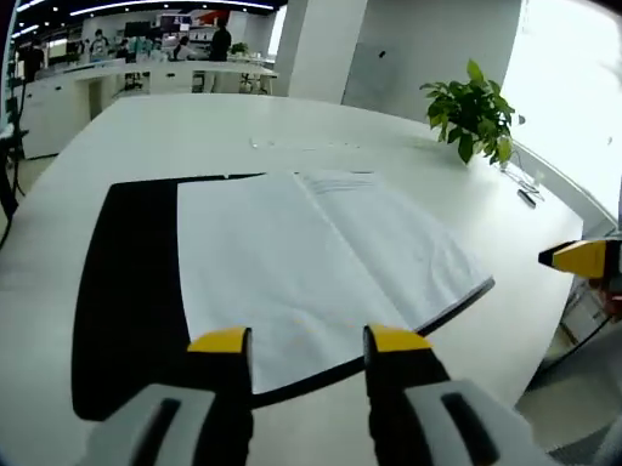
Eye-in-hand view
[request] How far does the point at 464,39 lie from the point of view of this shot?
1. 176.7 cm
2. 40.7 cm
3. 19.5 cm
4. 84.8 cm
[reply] 1. 176.7 cm
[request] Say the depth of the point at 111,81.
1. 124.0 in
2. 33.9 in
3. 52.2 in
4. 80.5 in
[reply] 4. 80.5 in
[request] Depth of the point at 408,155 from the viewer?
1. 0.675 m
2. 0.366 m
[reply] 1. 0.675 m
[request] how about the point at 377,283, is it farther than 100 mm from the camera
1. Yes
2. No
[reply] 1. Yes
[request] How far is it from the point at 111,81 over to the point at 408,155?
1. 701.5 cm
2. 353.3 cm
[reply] 2. 353.3 cm
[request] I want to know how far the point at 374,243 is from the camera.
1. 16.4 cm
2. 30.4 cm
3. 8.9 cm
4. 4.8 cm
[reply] 2. 30.4 cm
